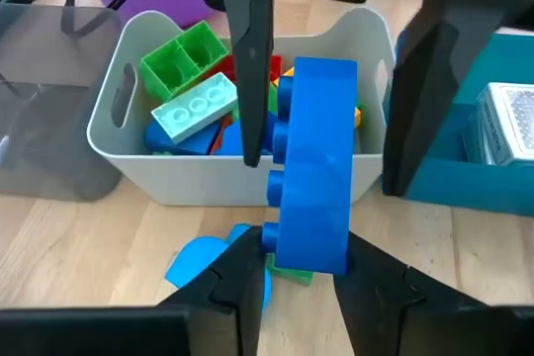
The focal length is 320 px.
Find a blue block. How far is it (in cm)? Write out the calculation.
Pixel: (309, 191)
Opposite edges: (303, 270), (316, 59)
Apparent size = sqrt((316 - 303)^2 + (270 - 59)^2) = 211 px
Actual size ≈ 6.5 cm
Depth = focal length * actual size / apparent size = 320 * 6.5 / 211 = 9.9 cm
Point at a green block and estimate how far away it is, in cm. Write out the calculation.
Pixel: (175, 65)
Opposite edges: (145, 85), (218, 39)
Apparent size = sqrt((218 - 145)^2 + (85 - 39)^2) = 86 px
Actual size ≈ 6.7 cm
Depth = focal length * actual size / apparent size = 320 * 6.7 / 86 = 24.9 cm
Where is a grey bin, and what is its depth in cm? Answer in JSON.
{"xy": [30, 50], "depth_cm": 28.9}
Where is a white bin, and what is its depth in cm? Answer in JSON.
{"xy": [181, 179], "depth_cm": 20.7}
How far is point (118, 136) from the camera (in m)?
0.22
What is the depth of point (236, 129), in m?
0.21
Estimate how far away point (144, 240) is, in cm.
24.3
